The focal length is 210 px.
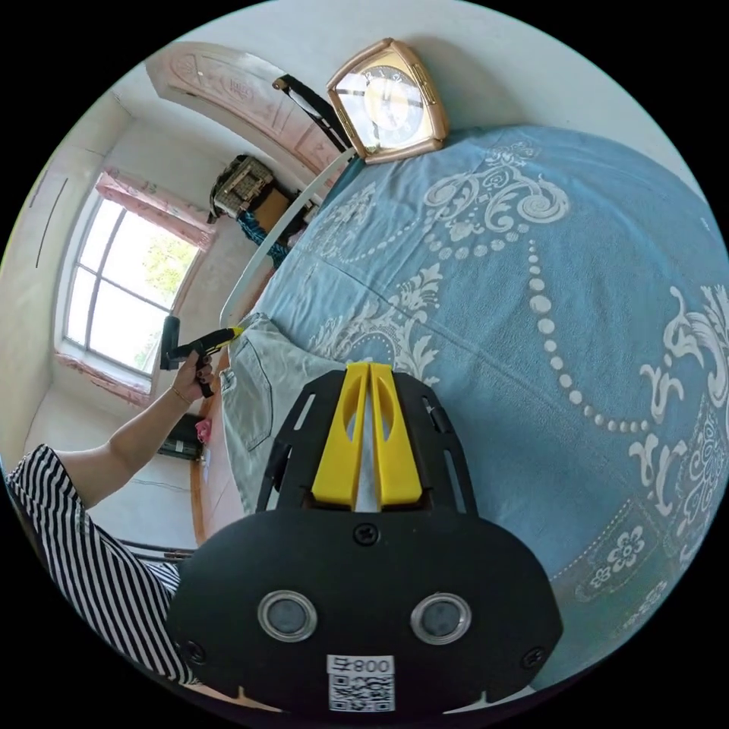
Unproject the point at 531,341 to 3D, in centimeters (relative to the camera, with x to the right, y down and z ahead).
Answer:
(13.1, -2.5, 13.9)

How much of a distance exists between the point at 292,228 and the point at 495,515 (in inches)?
84.65

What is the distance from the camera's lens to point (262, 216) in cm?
143.9

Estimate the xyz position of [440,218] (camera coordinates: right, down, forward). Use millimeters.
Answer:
(103, -217, 245)

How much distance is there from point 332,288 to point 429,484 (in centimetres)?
35.6

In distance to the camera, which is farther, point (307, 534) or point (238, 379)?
point (238, 379)

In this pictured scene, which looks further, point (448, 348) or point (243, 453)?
point (243, 453)

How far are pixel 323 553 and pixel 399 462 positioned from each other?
3.9 cm

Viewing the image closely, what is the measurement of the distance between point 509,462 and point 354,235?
1.460 feet

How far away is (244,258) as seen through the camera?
2024mm

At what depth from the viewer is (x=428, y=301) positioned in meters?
0.22

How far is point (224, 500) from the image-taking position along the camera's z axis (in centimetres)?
169.0

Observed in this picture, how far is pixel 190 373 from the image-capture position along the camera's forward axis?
0.33 meters

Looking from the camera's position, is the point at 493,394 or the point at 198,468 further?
the point at 198,468

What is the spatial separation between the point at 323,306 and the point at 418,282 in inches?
7.11

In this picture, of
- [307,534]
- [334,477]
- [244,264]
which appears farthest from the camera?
[244,264]

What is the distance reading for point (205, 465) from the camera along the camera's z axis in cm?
236.0

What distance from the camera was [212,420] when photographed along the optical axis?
101.41 inches

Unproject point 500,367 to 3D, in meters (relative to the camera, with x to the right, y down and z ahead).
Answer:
(0.107, -0.004, 0.151)

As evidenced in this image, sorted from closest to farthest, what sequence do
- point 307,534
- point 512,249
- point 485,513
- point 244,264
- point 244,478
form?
point 307,534
point 485,513
point 512,249
point 244,478
point 244,264

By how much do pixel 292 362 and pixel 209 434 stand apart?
10.450 feet

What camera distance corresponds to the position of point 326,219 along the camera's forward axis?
0.52 meters

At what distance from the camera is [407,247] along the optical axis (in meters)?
0.27
